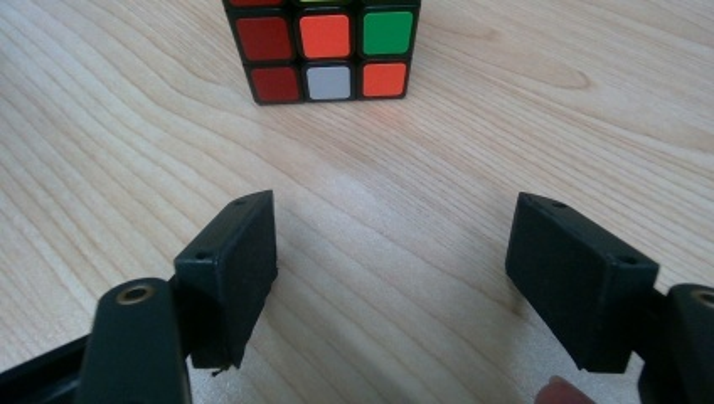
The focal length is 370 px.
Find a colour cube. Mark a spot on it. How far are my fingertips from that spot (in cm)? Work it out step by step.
Where the fingertips would meet: pixel (385, 223), depth ≈ 11.2 cm
Colour cube: pixel (325, 49), depth ≈ 11.6 cm
Forward = object depth - fingertip depth = 11.6 - 11.2 = 0.4 cm
Right of the fingertips ≈ -1.8 cm
Down from the fingertips ≈ -5.5 cm
Distance = sqrt(forward^2 + right^2 + down^2) = sqrt(0.4^2 + (-1.8)^2 + (-5.5)^2) = 5.8 cm
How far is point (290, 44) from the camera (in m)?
0.113
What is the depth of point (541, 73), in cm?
14.2
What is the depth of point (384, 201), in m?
0.115
